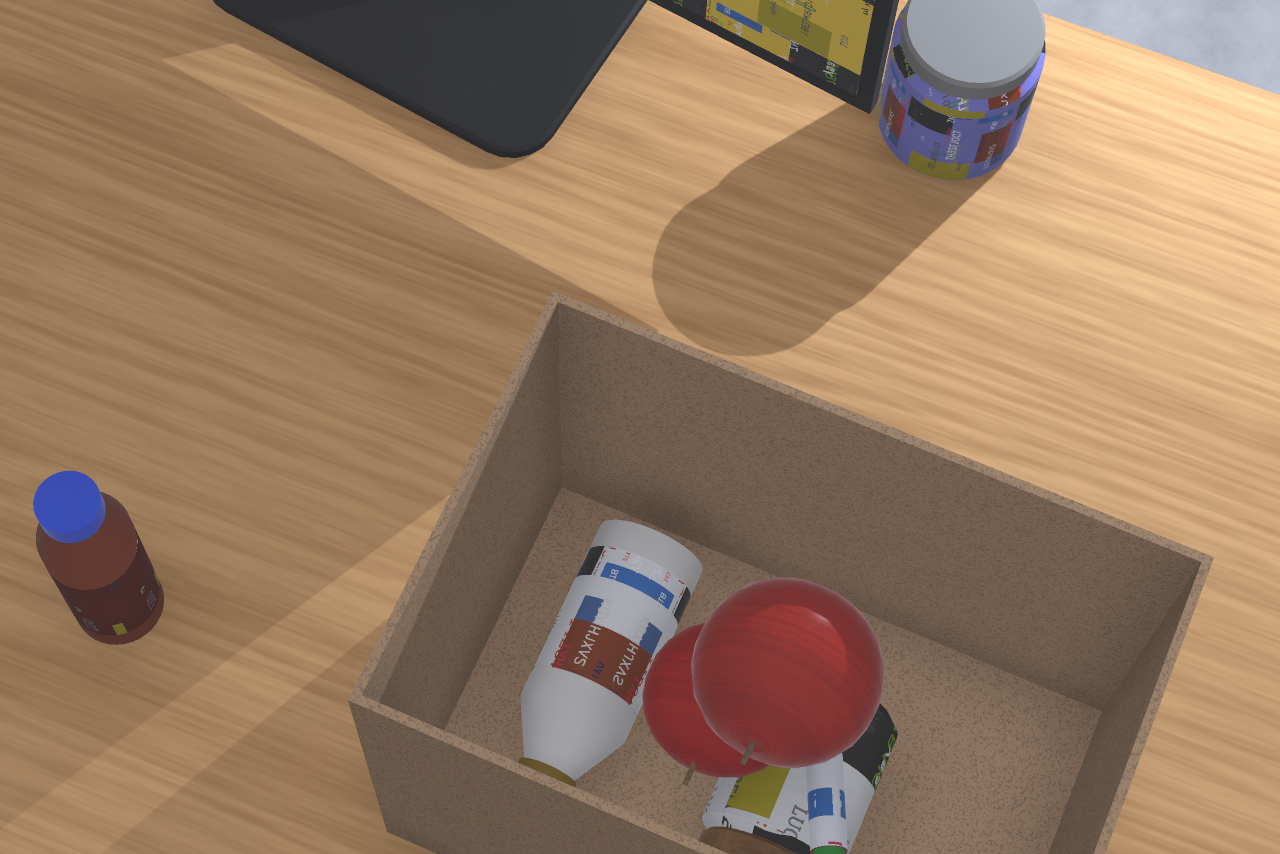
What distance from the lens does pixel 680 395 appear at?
111.7 centimetres

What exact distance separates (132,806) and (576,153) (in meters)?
0.418

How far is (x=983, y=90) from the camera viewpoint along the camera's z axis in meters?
1.273

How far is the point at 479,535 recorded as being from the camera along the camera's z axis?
1.121 m

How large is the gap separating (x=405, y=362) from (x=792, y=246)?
0.215 m

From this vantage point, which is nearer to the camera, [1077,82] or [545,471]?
[545,471]

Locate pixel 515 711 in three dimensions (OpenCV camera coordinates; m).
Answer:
(-0.061, 0.139, 1.237)

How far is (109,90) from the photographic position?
53.96 inches

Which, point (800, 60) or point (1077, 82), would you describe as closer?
point (800, 60)

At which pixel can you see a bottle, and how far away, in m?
(604, 648), 1.193 m

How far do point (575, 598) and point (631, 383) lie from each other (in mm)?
135

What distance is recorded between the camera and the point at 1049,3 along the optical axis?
2426 millimetres

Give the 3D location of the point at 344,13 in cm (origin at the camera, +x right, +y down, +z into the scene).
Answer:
(-16.2, -22.6, 138.1)

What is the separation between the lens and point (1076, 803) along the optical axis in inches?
46.09

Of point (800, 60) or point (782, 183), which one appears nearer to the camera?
point (800, 60)

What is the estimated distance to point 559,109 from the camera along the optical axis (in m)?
1.360

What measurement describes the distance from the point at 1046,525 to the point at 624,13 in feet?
1.470

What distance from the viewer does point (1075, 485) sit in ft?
4.241
